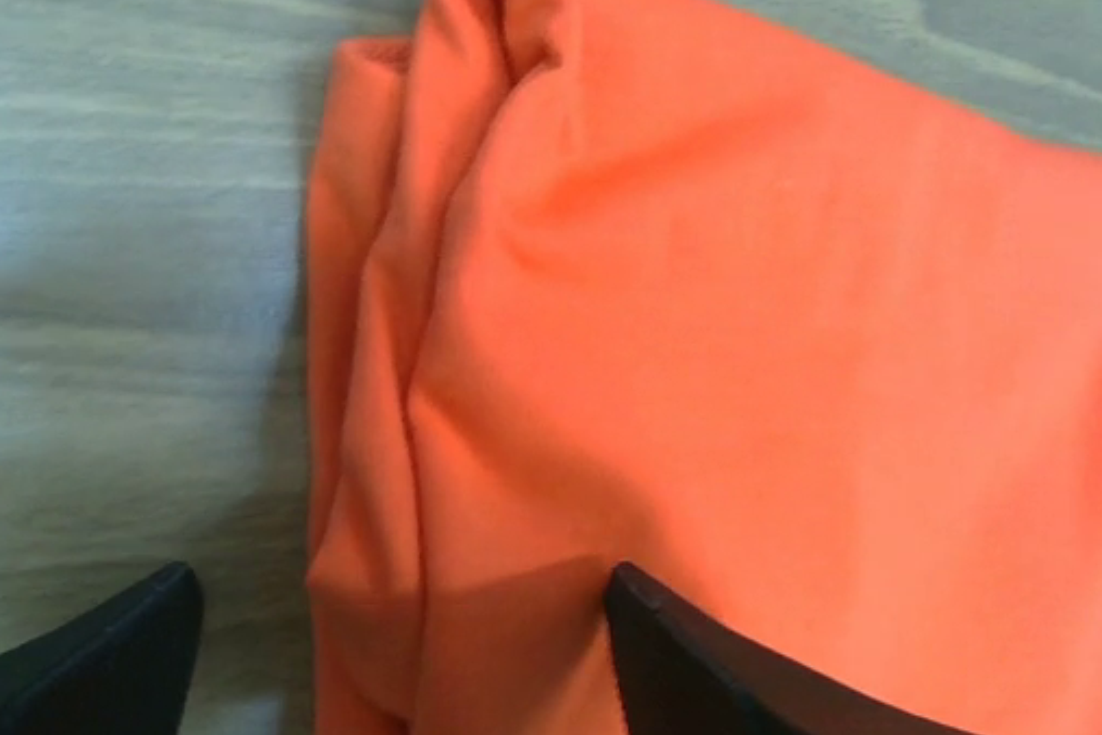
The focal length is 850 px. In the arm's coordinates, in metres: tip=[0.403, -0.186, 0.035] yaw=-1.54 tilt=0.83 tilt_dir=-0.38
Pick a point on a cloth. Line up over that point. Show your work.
Cloth: pixel (685, 296)
Spot straight below the gripper: (397, 583)
Gap right in the picture ≈ 0.052 m
Gap up in the picture ≈ 0.050 m
Picture right, in the arm's axes = (cos(yaw), sin(yaw)) = (cos(-1.54), sin(-1.54)) = (0.031, -1.000)
Picture up, in the arm's axes = (-sin(yaw), cos(yaw)) = (1.000, 0.031)
Move = gap right × picture right + gap up × picture up = 0.052 × (0.031, -1.000) + 0.050 × (1.000, 0.031) = (0.052, -0.050) m
Goal = tip + move = (0.403, -0.186) + (0.052, -0.050) = (0.455, -0.236) m
Distance to move = √(0.052² + (-0.050)²) = 0.072 m
Lined up already (within 0.02 m)? 0.072 ≥ 0.02, so no
